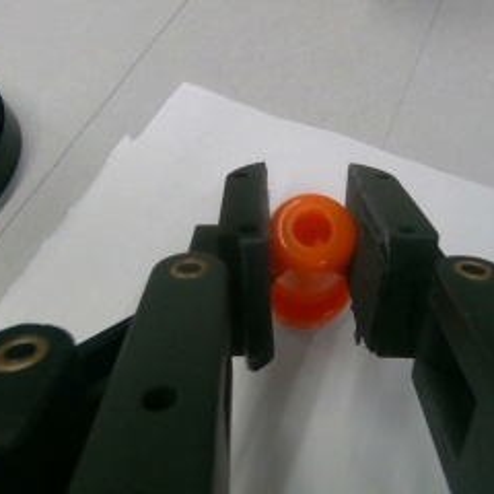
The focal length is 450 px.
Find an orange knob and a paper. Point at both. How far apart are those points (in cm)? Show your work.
Orange knob: pixel (313, 223), depth ≈ 10.1 cm
Paper: pixel (332, 437), depth ≈ 10.2 cm
Gap across the image ≈ 4.9 cm
Depth gap = 10.2 - 10.1 = 0.1 cm
Total distance = √(gap across the image² + depth gap²) = √(4.9² + 0.1²) = 4.9 cm
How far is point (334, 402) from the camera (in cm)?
10.6
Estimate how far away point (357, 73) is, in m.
0.15
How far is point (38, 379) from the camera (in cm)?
5.3
